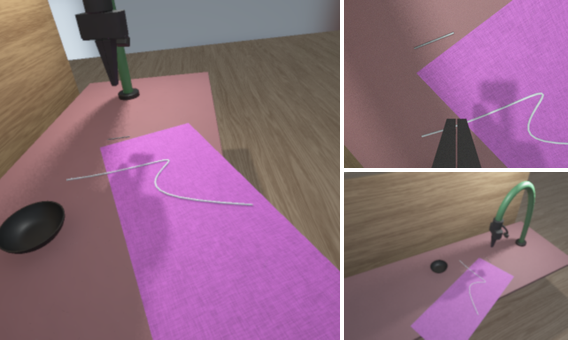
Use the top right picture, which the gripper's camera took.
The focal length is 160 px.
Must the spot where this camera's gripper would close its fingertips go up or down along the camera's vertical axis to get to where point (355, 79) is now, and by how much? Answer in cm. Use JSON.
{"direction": "up", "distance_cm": 3.6}

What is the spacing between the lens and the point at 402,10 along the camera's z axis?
22.6cm

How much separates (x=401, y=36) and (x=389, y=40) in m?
0.021

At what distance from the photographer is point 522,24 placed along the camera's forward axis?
0.750 ft

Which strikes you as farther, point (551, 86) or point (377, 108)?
point (377, 108)

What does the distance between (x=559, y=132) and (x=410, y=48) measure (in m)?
0.345

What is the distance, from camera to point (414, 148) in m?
0.374

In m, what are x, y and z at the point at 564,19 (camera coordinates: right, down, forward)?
(0.156, -0.093, 0.223)

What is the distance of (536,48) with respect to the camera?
245mm

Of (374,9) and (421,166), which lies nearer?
(374,9)

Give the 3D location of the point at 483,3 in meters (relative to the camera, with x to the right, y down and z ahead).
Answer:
(0.038, -0.112, 0.217)

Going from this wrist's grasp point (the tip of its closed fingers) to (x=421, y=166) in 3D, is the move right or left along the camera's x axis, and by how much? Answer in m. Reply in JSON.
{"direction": "left", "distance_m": 0.090}

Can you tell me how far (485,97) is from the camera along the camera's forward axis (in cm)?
29.5

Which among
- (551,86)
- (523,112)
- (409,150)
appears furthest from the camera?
(409,150)

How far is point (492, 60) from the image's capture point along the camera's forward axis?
25.8 centimetres

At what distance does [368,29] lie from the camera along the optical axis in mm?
240

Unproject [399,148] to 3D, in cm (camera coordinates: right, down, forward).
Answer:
(-13.7, 15.6, 37.7)

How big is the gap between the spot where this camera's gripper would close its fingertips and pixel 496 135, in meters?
0.270

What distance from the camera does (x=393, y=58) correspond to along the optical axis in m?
0.262

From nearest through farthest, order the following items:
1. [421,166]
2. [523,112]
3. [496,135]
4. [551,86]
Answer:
[551,86] < [523,112] < [496,135] < [421,166]

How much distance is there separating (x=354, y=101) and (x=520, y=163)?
0.406 m

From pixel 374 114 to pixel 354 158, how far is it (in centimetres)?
28.0

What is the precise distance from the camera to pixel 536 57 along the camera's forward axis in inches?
9.95

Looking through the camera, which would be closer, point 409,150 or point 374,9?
point 374,9

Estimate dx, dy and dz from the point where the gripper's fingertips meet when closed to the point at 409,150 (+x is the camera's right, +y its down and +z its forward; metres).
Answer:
(-0.112, 0.132, 0.275)

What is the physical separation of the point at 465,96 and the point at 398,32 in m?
0.158

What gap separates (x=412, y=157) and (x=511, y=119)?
260 millimetres
